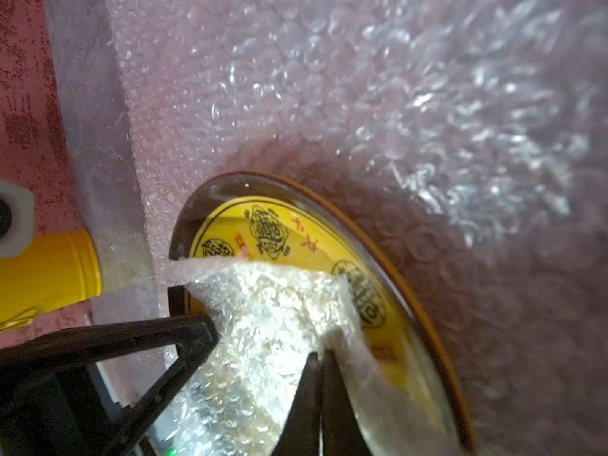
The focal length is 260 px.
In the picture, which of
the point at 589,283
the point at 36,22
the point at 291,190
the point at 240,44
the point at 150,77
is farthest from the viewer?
the point at 36,22

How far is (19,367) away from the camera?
10.4 cm

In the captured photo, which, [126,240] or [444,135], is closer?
[444,135]

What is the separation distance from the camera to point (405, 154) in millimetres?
71

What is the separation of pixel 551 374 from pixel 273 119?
0.111 meters

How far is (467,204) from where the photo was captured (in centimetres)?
6.3

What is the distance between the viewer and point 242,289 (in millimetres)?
119

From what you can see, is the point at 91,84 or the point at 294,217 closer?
the point at 294,217

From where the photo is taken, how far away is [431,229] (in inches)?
2.77

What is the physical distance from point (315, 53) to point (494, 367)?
10.3 cm

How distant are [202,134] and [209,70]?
29mm

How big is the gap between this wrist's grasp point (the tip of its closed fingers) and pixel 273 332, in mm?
28

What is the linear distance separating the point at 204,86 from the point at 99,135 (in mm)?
194

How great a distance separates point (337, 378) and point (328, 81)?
0.291 feet

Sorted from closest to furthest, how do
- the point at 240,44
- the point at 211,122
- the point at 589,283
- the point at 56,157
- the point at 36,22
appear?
the point at 589,283, the point at 240,44, the point at 211,122, the point at 36,22, the point at 56,157

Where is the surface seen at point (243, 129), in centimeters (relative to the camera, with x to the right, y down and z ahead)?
(-2.7, -4.1, 11.6)

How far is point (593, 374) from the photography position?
5.3 cm

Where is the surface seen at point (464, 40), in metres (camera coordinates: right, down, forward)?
(0.038, -0.042, 0.058)

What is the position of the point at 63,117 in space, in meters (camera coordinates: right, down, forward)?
(-0.309, -0.133, 0.345)

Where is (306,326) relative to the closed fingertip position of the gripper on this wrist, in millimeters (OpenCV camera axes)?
(-5, -14, 4)

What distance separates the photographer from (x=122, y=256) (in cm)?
27.5

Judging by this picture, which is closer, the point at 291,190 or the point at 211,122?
the point at 291,190

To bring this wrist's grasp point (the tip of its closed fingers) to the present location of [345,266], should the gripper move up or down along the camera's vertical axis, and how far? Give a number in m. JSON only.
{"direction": "up", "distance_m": 0.037}

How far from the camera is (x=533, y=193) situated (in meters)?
0.055

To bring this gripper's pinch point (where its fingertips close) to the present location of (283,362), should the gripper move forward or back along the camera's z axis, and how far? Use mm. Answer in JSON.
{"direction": "forward", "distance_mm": 19}

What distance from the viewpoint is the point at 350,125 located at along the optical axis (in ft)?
0.266

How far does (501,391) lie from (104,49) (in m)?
0.308
